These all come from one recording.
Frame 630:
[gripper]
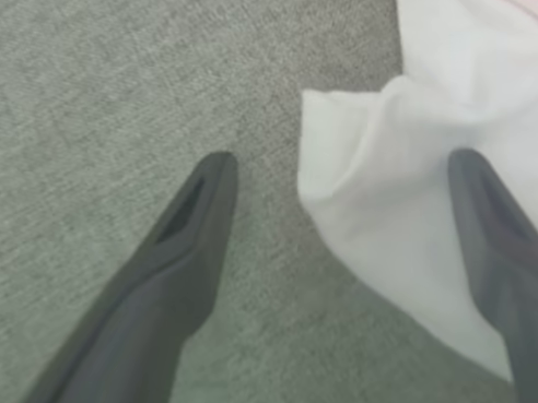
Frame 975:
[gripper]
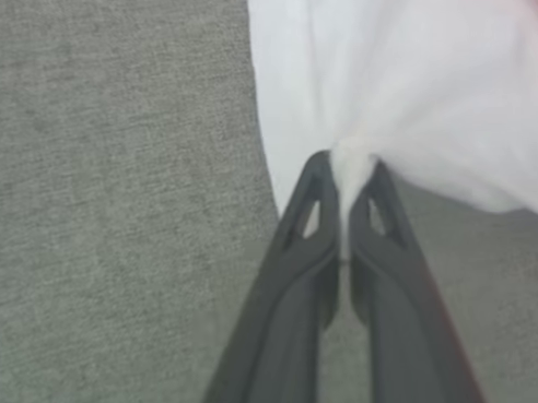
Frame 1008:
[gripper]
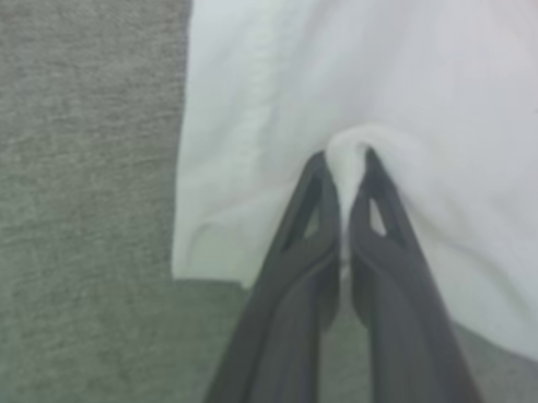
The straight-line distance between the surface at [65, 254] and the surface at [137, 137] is 1 inch.
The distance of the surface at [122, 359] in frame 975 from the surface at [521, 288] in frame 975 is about 4 inches.
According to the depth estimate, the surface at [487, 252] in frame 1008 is 4 inches from the camera.
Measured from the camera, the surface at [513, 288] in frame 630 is 3 inches away.
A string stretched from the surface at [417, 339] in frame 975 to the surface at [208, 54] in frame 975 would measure 5 inches.
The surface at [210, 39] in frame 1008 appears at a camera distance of 4 inches.
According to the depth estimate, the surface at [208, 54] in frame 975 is 6 inches from the camera.
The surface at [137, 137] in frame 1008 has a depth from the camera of 4 inches.
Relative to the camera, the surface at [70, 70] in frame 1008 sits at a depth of 4 inches.
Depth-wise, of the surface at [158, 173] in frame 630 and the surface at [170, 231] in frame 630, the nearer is the surface at [170, 231] in frame 630.
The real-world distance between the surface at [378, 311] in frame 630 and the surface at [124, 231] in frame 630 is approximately 2 inches.
